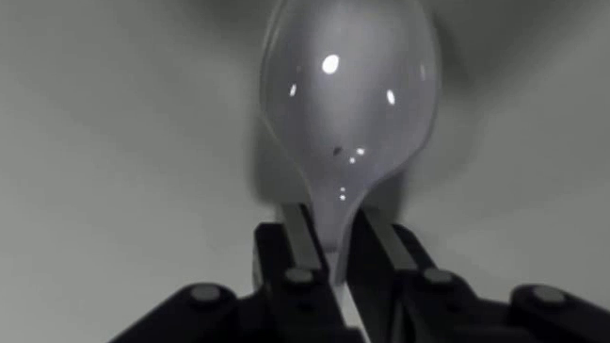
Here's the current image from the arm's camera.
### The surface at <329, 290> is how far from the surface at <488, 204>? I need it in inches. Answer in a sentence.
The estimated distance from the surface at <329, 290> to the surface at <488, 204> is 2.6 in.

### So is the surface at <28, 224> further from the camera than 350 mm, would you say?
No

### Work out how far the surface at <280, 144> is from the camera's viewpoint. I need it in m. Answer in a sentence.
The distance from the camera to the surface at <280, 144> is 0.165 m.

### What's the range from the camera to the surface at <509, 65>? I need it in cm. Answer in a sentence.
The depth of the surface at <509, 65> is 15.9 cm.

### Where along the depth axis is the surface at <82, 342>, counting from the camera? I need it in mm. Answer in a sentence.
Along the camera's viewing axis, the surface at <82, 342> is 189 mm out.

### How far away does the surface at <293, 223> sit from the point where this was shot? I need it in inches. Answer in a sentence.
The surface at <293, 223> sits 6.1 in from the camera.

